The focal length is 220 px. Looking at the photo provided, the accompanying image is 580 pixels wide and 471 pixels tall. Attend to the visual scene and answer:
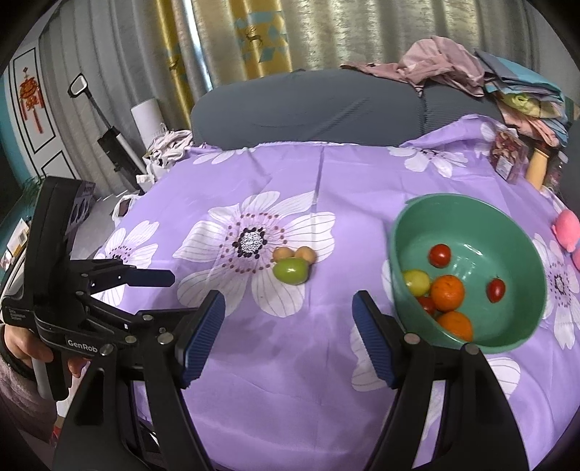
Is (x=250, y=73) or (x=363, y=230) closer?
(x=363, y=230)

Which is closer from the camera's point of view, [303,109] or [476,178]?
[476,178]

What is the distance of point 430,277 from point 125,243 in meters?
0.559

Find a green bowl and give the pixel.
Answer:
[512, 226]

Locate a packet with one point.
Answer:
(508, 156)

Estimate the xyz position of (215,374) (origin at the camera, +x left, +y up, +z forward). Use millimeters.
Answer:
(78, -142, 189)

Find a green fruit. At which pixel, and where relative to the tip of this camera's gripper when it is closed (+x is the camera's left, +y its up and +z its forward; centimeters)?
(289, 271), offset (0.3, -0.4, 13.0)

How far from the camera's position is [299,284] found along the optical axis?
27.1 cm

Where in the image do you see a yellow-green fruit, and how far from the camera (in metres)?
(416, 282), 0.209 metres

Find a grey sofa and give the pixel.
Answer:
(308, 108)

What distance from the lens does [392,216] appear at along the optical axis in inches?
12.52

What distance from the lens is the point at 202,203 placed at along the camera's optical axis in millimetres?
425

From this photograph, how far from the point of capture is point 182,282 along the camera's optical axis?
0.275 m

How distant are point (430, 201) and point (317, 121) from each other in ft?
1.473

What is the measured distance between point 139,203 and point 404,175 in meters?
0.652

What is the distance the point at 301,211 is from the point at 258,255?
0.295 feet

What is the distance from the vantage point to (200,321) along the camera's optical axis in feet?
0.279

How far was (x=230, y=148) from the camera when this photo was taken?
680mm

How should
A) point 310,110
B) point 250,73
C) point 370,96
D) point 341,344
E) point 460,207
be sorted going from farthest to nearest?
1. point 250,73
2. point 310,110
3. point 370,96
4. point 460,207
5. point 341,344

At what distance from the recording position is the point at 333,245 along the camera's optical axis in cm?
29.0

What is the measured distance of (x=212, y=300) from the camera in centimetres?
10.1

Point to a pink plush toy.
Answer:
[567,232]

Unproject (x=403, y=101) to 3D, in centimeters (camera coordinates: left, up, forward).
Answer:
(-30.7, 37.2, 47.0)
